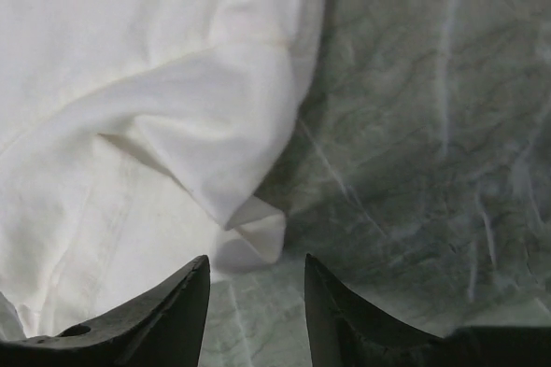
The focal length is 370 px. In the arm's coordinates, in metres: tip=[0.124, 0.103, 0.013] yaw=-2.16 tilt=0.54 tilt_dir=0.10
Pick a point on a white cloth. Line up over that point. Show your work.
White cloth: pixel (127, 125)
Spot straight below the gripper: (256, 267)
Gap right in the picture ≈ -0.057 m
Gap up in the picture ≈ 0.052 m
Picture right, in the arm's axes = (cos(yaw), sin(yaw)) = (cos(-2.16), sin(-2.16)) = (-0.556, -0.831)
Picture up, in the arm's axes = (-sin(yaw), cos(yaw)) = (0.831, -0.556)
Move = gap right × picture right + gap up × picture up = -0.057 × (-0.556, -0.831) + 0.052 × (0.831, -0.556) = (0.075, 0.018) m
Goal = tip + move = (0.124, 0.103) + (0.075, 0.018) = (0.199, 0.121) m
Distance to move = √(0.075² + 0.018²) = 0.077 m
Lined up before moving (within 0.02 m)? 0.077 ≥ 0.02, so no
